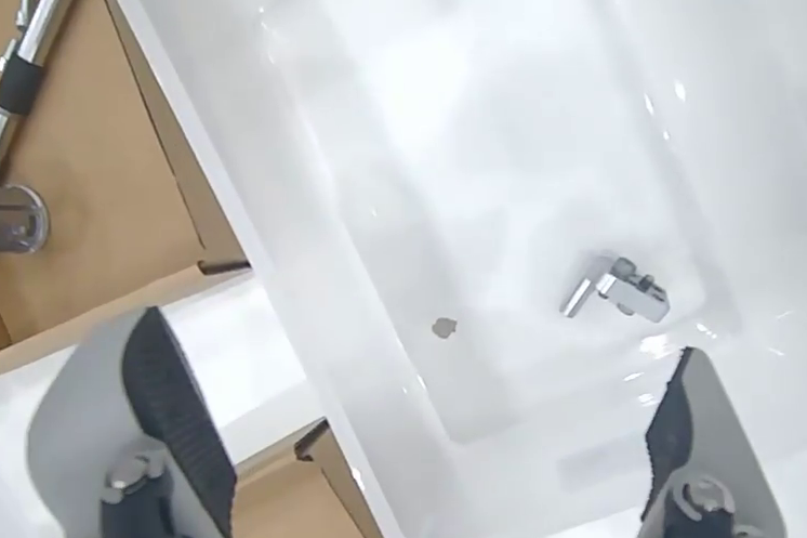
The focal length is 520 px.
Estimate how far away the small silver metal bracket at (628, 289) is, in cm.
24.6
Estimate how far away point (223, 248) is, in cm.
26.5
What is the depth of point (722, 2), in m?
0.23
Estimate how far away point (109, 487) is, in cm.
8.2
